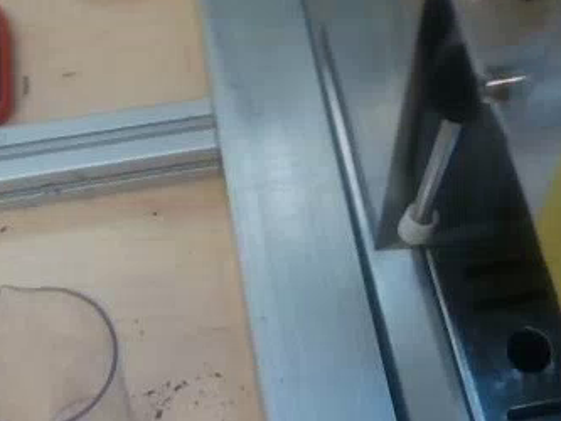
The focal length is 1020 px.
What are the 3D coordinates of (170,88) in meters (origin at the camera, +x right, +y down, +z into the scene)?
(-0.058, -0.065, 0.544)

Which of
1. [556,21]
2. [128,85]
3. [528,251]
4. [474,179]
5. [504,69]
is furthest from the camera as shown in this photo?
[128,85]

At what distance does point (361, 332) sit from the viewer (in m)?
0.42

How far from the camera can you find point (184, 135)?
1.624 feet

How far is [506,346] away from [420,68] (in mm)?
145

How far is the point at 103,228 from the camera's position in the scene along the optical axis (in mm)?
503

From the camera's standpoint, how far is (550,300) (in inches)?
16.72

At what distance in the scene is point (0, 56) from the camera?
0.53 meters

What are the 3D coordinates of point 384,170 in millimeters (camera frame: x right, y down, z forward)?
(42, -16, 414)

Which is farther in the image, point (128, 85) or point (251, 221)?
point (128, 85)

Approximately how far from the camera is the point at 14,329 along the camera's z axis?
372mm

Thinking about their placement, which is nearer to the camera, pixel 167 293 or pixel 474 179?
pixel 474 179

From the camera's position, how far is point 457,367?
41.0cm

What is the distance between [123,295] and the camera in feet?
1.60

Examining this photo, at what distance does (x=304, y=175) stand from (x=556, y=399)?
0.14 metres

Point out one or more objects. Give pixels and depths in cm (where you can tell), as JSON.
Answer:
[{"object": "clear measuring glass", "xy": [49, 379]}, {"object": "aluminium rail", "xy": [277, 214], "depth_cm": 44.8}]

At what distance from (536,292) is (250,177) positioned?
13.4 cm

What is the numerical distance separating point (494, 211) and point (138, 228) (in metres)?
0.18
